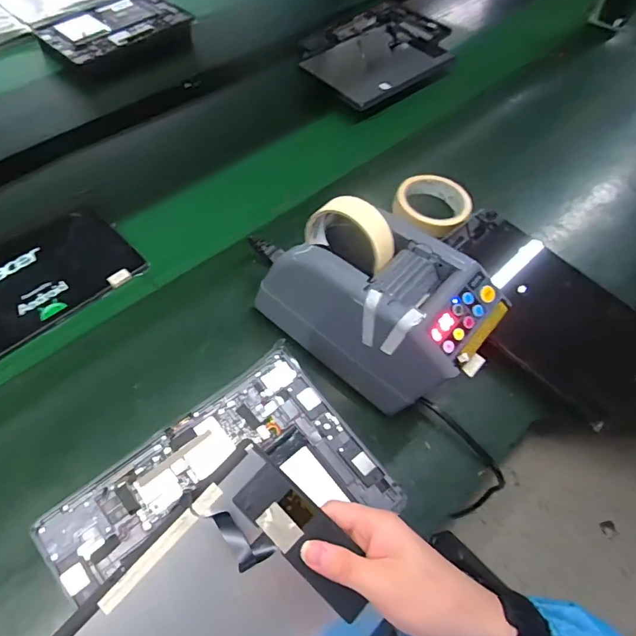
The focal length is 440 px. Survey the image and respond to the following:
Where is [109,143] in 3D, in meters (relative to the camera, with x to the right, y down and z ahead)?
(-0.315, -0.259, 0.638)

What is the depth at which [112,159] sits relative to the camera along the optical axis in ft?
2.096

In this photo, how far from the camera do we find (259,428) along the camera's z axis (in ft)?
1.247

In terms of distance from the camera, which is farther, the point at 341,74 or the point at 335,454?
the point at 341,74

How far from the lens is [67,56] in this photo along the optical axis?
0.729 m

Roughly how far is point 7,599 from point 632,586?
1.312 metres

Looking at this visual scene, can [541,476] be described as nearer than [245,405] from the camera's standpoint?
No

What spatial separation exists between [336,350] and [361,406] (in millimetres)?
73

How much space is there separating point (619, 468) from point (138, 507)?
1336 millimetres

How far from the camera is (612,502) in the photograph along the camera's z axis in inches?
48.26

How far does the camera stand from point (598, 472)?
4.130 ft

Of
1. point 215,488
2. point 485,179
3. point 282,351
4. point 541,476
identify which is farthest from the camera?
point 541,476

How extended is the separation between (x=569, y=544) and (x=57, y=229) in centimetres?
129.5

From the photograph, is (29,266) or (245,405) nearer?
(245,405)

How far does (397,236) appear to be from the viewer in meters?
0.452

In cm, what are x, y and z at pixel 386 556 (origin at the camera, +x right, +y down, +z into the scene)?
(4.4, 16.5, 30.7)

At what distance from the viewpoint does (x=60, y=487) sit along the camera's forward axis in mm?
382

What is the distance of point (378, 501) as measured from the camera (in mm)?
377

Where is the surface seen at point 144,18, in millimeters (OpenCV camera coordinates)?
(-334, -561, 833)

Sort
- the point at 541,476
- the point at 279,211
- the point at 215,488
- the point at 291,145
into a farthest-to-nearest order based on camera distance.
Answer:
1. the point at 541,476
2. the point at 291,145
3. the point at 279,211
4. the point at 215,488

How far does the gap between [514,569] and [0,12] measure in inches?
65.09

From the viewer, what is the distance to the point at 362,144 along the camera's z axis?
767mm

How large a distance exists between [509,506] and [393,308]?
1011mm
